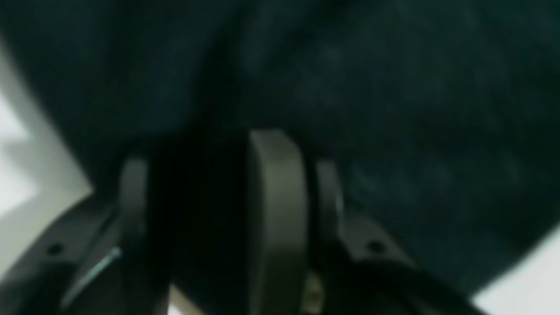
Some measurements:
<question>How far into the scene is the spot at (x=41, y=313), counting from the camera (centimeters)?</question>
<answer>I'd say 6.6 cm.</answer>
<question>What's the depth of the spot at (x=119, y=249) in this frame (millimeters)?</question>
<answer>Around 83 mm.</answer>
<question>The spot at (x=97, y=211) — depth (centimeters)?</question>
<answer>About 9.0 cm from the camera.</answer>
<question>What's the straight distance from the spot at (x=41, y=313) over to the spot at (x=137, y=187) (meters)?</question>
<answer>That's roughly 0.028 m.</answer>
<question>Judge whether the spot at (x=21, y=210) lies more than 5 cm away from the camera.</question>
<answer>Yes.</answer>
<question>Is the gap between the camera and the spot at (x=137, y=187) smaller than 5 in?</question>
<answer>Yes.</answer>
